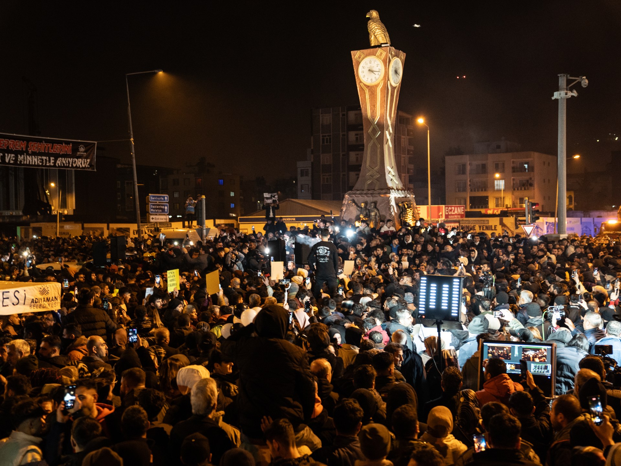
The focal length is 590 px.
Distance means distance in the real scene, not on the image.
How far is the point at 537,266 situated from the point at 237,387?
12.4 metres

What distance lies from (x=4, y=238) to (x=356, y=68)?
21046 millimetres

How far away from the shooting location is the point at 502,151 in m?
74.6

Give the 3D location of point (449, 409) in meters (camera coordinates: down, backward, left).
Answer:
(1.41, -4.72, -1.10)

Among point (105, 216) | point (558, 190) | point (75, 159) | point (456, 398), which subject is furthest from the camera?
point (105, 216)

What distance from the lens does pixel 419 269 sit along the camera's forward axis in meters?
15.7

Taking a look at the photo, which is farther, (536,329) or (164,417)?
(536,329)

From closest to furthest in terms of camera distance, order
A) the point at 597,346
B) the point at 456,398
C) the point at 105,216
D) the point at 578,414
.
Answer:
the point at 578,414 < the point at 456,398 < the point at 597,346 < the point at 105,216

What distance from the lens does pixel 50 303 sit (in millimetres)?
8805

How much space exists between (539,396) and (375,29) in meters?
27.2

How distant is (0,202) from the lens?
48719 millimetres

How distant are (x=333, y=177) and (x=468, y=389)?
61622mm

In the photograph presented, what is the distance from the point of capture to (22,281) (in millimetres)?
14156

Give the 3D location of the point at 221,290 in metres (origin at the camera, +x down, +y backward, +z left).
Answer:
(1.15, -11.82, 1.78)

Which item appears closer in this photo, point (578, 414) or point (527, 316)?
point (578, 414)

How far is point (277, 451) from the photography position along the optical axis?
4062 millimetres

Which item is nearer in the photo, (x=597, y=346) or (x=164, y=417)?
(x=164, y=417)

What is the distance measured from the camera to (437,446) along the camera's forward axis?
171 inches

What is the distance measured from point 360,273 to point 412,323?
6.99 metres

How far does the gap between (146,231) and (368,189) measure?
1192 centimetres

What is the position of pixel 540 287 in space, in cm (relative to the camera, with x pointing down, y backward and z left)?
(114, -1233, -478)

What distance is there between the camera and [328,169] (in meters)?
67.4

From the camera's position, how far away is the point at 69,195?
52938mm
